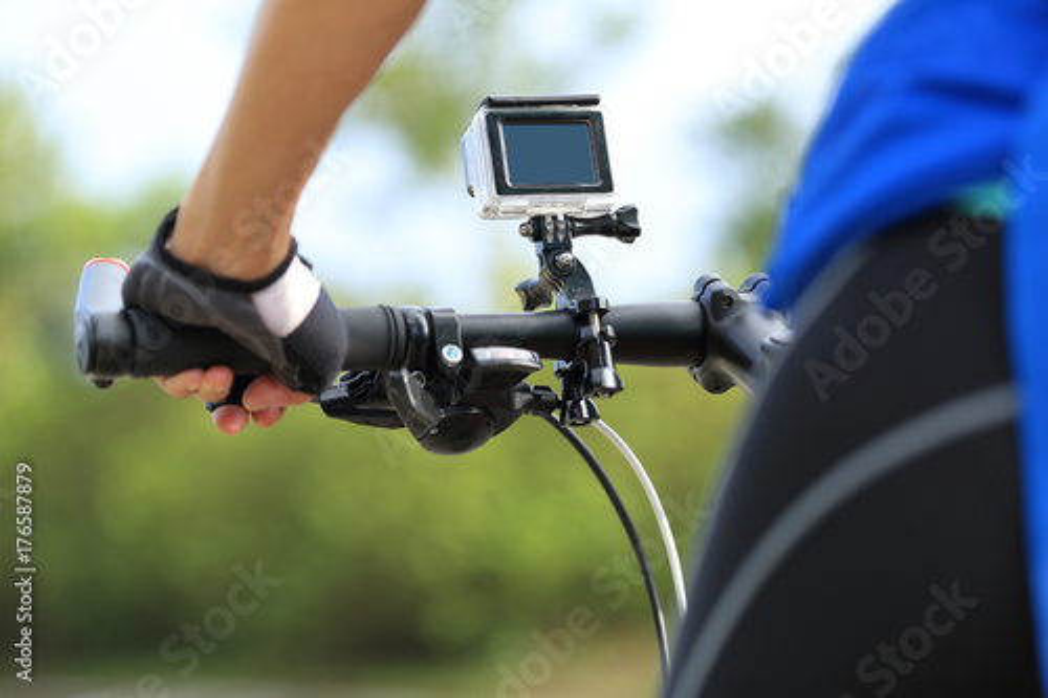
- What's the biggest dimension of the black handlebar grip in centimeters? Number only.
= 12.6
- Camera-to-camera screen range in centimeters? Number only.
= 95.9
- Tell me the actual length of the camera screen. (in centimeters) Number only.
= 4.4
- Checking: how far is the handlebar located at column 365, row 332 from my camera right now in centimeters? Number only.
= 81.7
